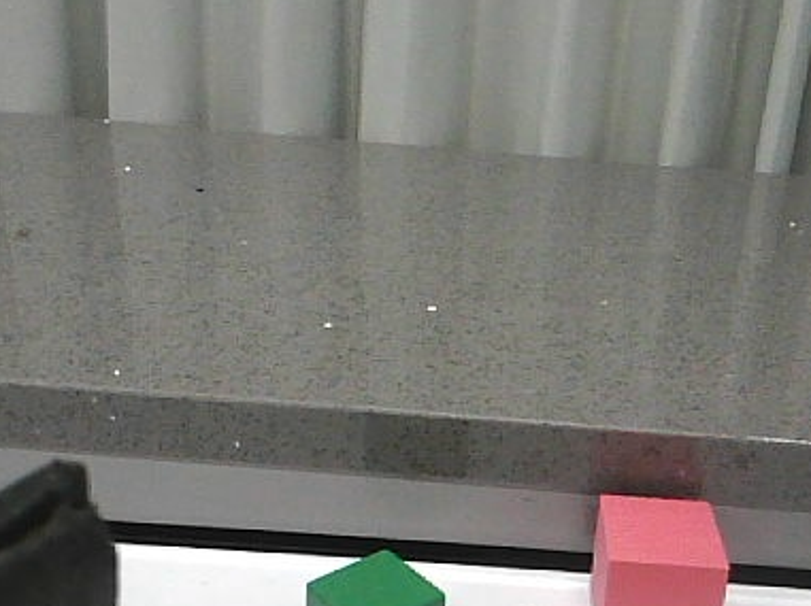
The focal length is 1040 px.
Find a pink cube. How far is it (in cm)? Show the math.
Location: (660, 566)
Edge pixels: (592, 575), (724, 585)
Size in pixels = √((724 - 592)² + (585 - 575)²) = 132 px
Real size ≈ 6.5 cm
Distance from the camera = focal length × real size / size in pixels = 1040 × 6.5 / 132 = 51.2 cm
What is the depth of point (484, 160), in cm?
110.2
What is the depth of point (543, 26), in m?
1.11
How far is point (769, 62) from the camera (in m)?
1.12
